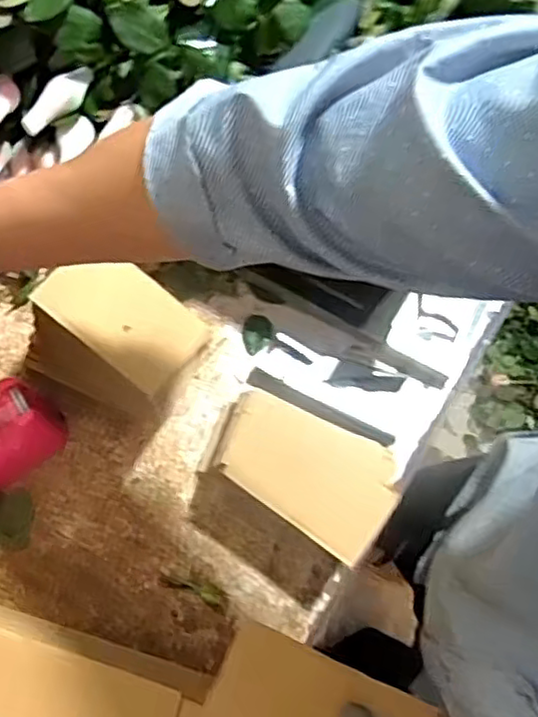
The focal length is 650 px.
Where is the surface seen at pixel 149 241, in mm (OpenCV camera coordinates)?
(-74, -70, 397)

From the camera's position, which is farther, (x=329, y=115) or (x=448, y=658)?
(x=448, y=658)

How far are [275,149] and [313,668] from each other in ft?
1.10

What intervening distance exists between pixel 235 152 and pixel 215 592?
16.74 inches

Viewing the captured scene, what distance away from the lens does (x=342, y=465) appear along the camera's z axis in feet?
1.98

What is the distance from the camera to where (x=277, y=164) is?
13.12 inches

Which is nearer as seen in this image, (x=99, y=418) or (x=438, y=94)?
(x=438, y=94)

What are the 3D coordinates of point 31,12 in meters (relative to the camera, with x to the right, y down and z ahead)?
(-0.198, -0.284, 0.539)

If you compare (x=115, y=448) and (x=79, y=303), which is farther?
(x=115, y=448)

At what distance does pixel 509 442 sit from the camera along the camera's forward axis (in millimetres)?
653

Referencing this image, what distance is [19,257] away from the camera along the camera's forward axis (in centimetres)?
43.5

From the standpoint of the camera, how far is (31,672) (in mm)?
493

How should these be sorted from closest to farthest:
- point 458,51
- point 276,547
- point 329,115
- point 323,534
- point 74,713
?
point 458,51 → point 329,115 → point 74,713 → point 323,534 → point 276,547

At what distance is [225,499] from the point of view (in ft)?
2.10

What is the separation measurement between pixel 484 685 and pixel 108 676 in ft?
0.98

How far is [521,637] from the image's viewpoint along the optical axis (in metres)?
0.35

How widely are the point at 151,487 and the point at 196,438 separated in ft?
0.22

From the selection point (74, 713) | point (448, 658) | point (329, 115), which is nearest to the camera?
point (329, 115)

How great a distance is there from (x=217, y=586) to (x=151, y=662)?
0.10 meters

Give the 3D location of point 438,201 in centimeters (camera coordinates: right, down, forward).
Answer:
(6.4, -6.0, 27.7)

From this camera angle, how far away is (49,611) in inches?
22.65

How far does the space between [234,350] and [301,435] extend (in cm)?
13.5

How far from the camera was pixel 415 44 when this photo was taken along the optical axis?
1.021 feet
